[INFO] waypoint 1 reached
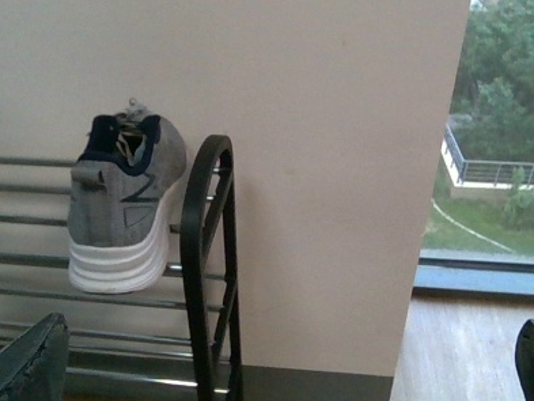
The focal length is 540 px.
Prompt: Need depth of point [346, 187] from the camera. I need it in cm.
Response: 64.1 cm

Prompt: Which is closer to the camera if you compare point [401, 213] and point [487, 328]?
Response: point [401, 213]

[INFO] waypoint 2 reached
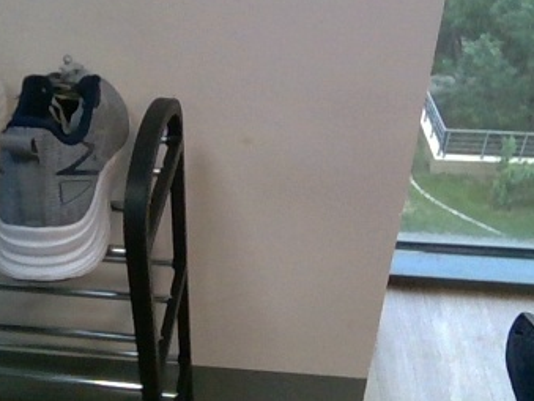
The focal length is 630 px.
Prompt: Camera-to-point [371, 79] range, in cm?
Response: 59.6 cm

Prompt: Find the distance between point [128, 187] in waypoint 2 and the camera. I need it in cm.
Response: 41.1 cm

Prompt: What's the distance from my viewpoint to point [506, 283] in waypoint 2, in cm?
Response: 126.9 cm

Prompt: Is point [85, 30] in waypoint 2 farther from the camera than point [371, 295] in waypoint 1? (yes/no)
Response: no

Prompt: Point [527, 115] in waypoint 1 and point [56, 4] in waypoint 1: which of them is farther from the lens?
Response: point [527, 115] in waypoint 1

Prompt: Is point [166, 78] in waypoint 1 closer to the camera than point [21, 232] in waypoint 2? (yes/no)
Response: no

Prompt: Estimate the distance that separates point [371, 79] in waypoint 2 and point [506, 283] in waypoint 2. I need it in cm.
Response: 81.1 cm

